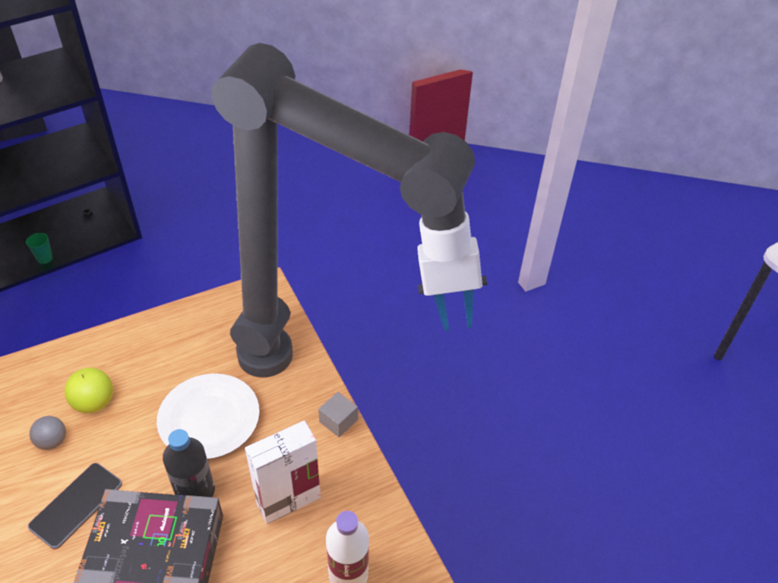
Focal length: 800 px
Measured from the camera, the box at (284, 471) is 118 cm away.
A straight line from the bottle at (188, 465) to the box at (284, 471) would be 15 cm long.
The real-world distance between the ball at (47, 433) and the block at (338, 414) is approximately 48 cm.
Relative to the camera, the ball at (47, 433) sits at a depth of 130 cm.
